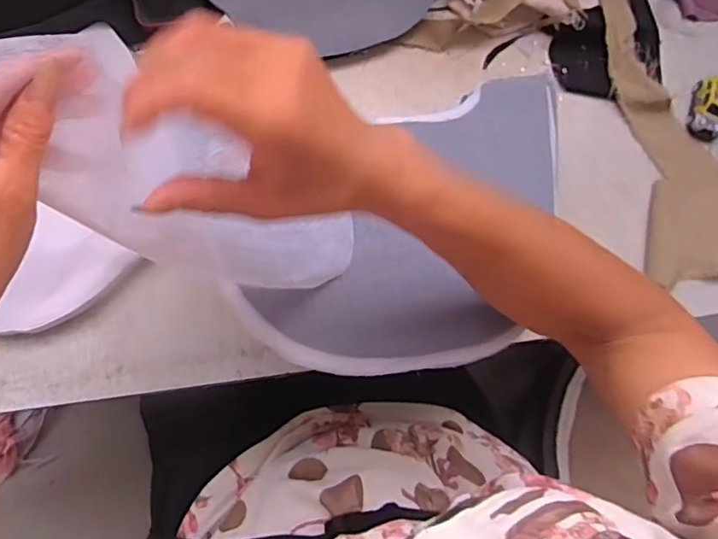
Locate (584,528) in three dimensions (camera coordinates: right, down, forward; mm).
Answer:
(95, 110, 285)

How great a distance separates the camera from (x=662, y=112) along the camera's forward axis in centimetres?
58.9

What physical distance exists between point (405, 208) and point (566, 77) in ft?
1.28

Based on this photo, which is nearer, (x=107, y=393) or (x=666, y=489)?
(x=666, y=489)

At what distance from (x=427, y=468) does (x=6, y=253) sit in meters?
0.37

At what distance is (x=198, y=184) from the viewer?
9.49 inches

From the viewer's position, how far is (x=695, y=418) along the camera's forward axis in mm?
303

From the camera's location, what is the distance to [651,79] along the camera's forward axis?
597 millimetres

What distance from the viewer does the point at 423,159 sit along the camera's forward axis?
296 millimetres

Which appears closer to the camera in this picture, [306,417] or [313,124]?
[313,124]

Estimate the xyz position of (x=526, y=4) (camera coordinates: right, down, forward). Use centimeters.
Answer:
(16.5, -26.8, 57.6)

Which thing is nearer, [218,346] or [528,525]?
[528,525]

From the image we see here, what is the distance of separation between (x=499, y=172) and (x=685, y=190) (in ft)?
0.78

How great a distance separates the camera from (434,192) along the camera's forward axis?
29.3 cm

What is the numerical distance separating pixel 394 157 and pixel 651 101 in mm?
417

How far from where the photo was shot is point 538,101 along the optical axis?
464 mm

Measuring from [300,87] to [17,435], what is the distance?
80.0cm

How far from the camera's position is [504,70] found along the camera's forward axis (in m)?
0.58

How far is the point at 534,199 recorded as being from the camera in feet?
1.48

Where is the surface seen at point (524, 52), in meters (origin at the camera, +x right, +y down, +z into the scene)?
(0.167, -0.225, 0.594)

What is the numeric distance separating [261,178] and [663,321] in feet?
0.78

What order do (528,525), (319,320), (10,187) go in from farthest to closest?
(319,320) > (528,525) > (10,187)

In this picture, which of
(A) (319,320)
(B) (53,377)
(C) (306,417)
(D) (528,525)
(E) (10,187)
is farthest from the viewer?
(C) (306,417)
